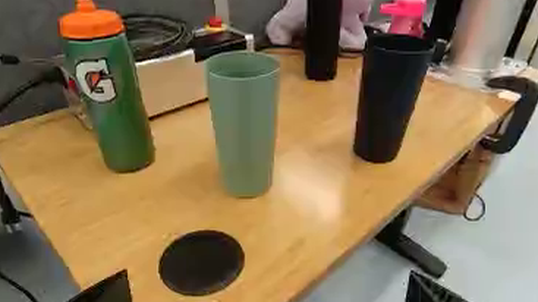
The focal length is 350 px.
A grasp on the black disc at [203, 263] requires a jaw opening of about 9 cm.
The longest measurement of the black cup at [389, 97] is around 18 cm.
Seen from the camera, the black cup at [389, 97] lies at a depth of 47 cm.
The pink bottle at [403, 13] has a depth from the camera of 65 cm.
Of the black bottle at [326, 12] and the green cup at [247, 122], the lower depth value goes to the green cup.
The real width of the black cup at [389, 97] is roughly 7 cm.
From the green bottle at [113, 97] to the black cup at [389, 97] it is 36 cm.
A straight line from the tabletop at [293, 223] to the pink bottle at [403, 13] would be 48 cm long.
